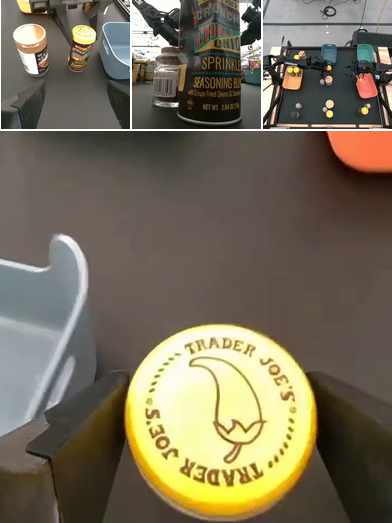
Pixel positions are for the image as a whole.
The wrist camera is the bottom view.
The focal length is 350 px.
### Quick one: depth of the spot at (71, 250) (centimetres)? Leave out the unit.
14.7

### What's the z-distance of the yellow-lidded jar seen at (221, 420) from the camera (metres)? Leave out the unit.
0.084

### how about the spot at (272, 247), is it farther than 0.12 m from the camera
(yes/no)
yes

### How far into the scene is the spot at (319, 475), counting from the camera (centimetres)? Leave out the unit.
18.1

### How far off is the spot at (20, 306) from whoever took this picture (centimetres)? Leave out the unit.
20.3

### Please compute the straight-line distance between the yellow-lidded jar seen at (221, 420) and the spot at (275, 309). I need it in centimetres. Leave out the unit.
15.6

